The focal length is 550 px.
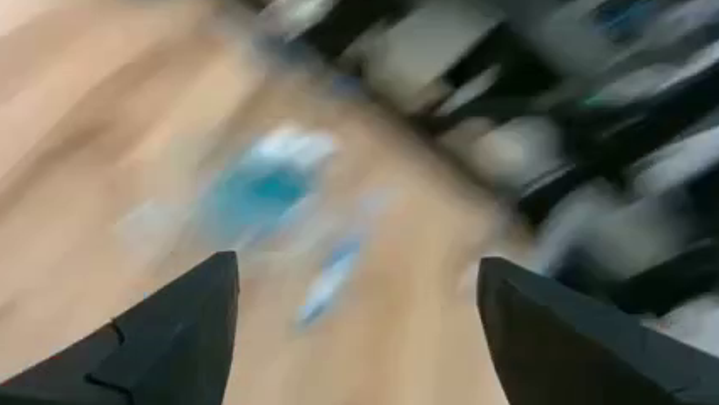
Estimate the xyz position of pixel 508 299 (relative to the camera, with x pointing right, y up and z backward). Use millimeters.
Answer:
(25, -16, -96)

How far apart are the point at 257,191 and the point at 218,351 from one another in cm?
37.7

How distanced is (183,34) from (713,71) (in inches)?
22.10

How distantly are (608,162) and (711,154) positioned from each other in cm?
21.4

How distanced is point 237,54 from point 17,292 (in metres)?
0.34

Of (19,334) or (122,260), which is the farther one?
(122,260)

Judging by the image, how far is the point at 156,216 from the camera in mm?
378

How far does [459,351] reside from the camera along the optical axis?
513 millimetres

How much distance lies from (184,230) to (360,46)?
404 mm

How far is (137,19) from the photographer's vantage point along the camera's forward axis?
1.589 feet

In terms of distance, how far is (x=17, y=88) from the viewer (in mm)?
360

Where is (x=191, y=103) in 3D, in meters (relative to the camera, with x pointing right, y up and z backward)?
(-0.148, 0.087, -0.467)

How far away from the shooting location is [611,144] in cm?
69.3

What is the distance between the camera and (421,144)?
2.307ft

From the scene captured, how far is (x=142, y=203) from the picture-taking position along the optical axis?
37.7cm

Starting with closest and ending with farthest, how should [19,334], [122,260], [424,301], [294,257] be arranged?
[19,334] < [122,260] < [294,257] < [424,301]

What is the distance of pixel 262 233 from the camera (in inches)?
17.16

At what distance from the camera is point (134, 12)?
1.592 feet

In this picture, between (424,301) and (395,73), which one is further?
(395,73)

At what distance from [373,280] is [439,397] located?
4.30 inches

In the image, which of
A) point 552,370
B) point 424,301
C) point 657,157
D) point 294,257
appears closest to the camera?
point 552,370

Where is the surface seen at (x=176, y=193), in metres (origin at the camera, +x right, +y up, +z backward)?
(-0.138, 0.007, -0.401)
